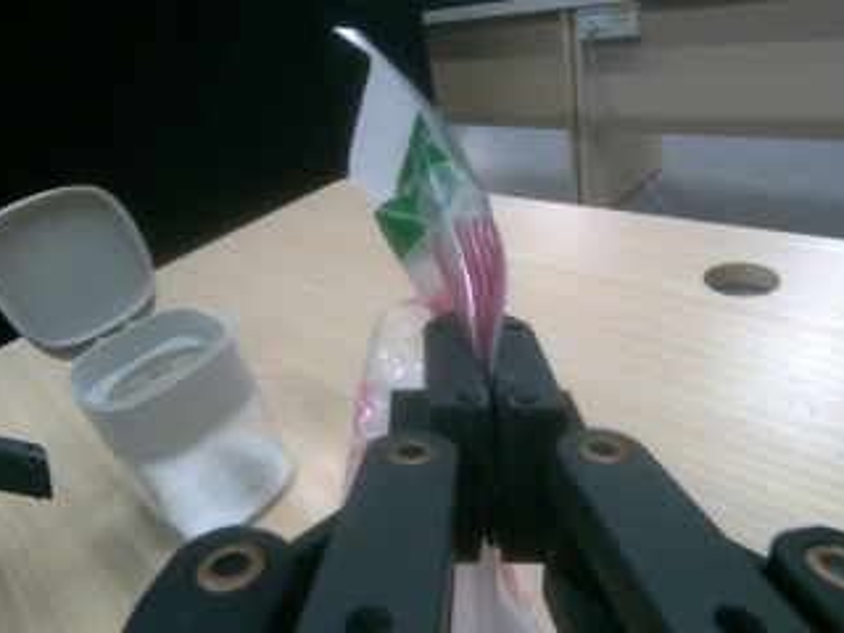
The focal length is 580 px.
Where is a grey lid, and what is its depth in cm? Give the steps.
Location: (59, 257)
Endpoints: (26, 198), (103, 333)
Span in pixels = sqrt((103 - 26)^2 + (333 - 198)^2) = 155 px
True span: about 7.8 cm
Depth = focal length * true span / span in pixels = 580 * 7.8 / 155 = 29.2 cm
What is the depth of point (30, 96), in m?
0.852
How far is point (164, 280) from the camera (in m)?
0.615
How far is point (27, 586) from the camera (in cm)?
30.5
